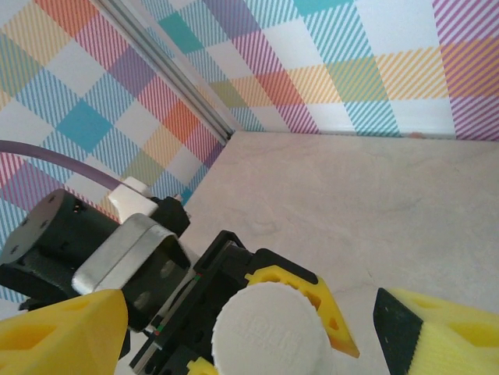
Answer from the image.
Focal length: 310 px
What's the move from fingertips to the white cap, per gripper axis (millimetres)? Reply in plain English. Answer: 7 mm right, 21 mm down and 7 mm forward to get there.
